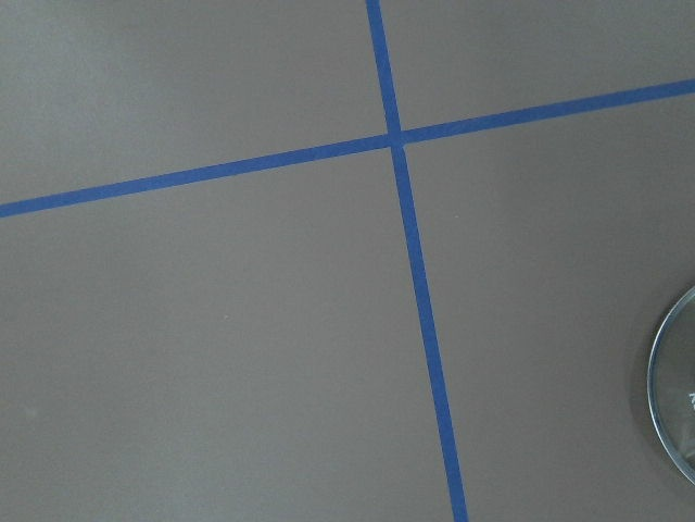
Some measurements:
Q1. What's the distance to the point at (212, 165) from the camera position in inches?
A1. 15.1 inches

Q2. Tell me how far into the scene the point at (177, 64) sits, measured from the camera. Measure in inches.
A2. 15.2 inches

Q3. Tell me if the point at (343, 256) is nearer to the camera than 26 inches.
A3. yep

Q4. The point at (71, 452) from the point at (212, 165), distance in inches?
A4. 9.6 inches

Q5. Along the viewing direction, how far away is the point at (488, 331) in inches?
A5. 14.4 inches

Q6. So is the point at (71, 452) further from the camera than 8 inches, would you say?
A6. yep

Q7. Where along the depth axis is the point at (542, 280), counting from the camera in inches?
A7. 14.3 inches

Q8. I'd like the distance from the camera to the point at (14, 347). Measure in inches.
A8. 15.3 inches

